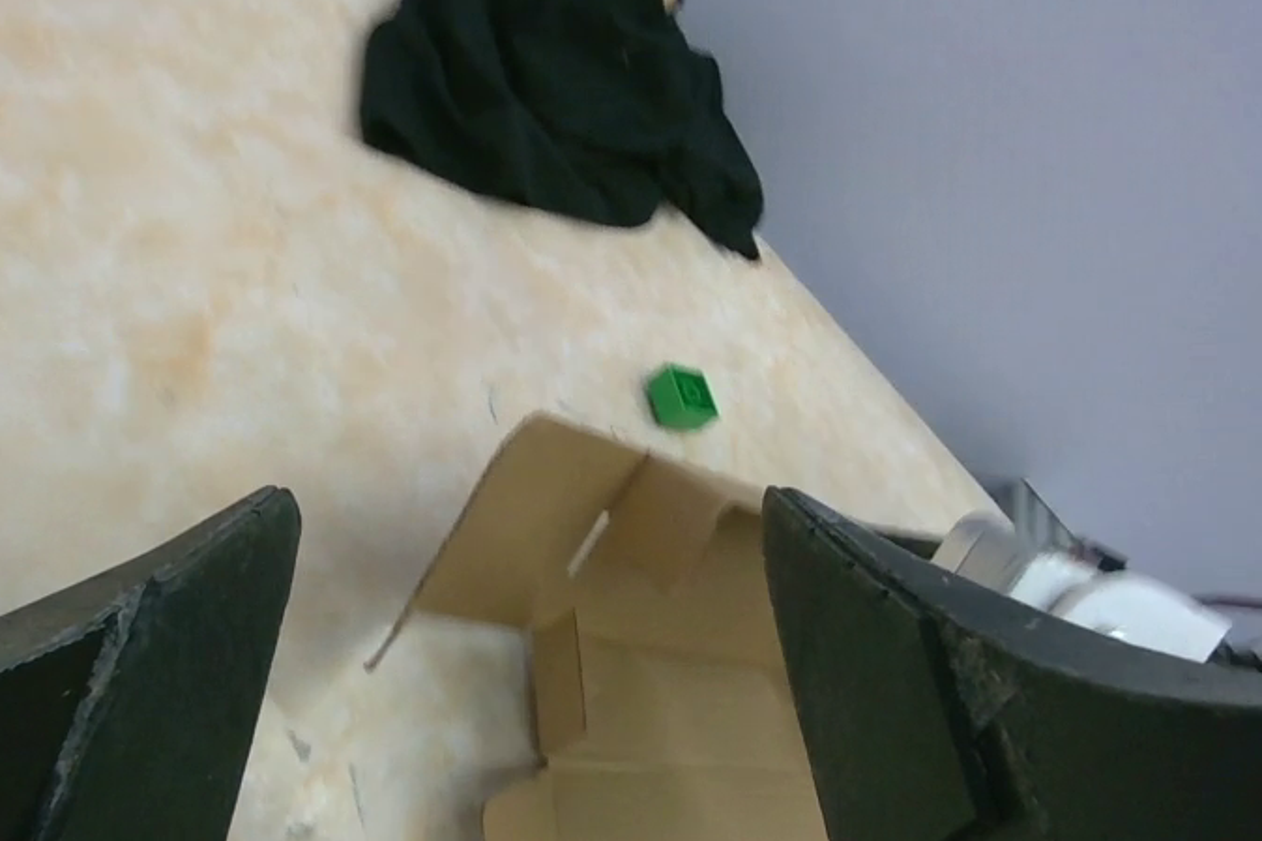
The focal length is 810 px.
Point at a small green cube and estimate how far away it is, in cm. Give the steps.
Position in the image: (675, 392)
Edges: (667, 364), (690, 427)
Apparent size = √((690 - 667)² + (427 - 364)²) = 67 px
Real size ≈ 3.9 cm
Depth = focal length · real size / apparent size = 810 · 3.9 / 67 = 47.1 cm
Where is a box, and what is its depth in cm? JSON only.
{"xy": [598, 557], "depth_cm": 31.8}
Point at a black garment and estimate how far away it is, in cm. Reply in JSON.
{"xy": [543, 92], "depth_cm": 55.7}
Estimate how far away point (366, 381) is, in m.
0.36
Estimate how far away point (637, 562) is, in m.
0.29
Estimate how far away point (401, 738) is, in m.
0.28
